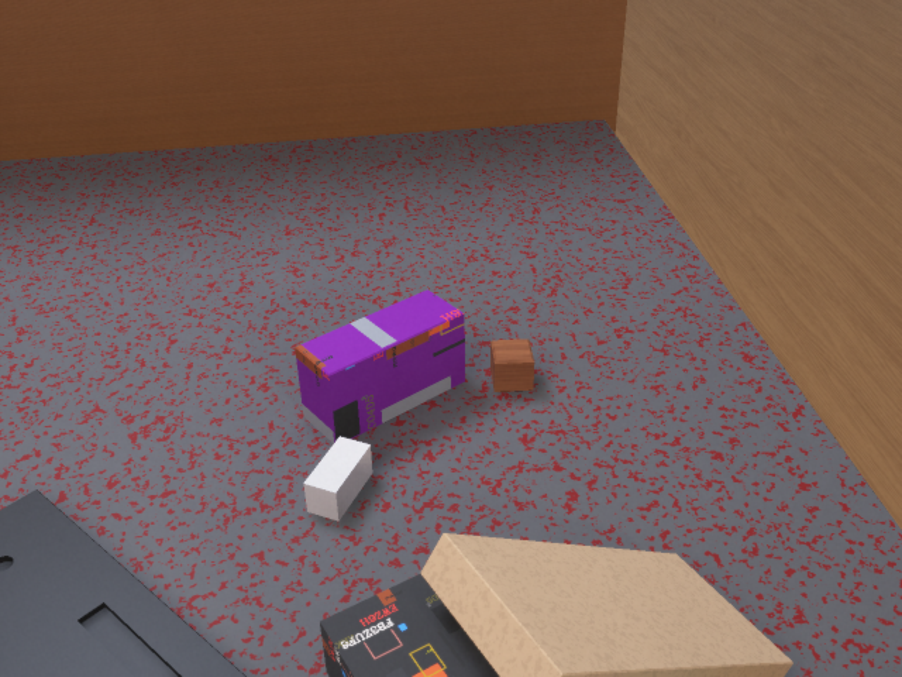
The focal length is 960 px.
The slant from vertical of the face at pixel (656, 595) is 56°.
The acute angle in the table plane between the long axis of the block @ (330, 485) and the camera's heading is 23°.
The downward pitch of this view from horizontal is 35°.
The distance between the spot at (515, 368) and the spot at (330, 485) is 13 cm.
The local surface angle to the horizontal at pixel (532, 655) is 56°.
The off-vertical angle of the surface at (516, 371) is 0°.
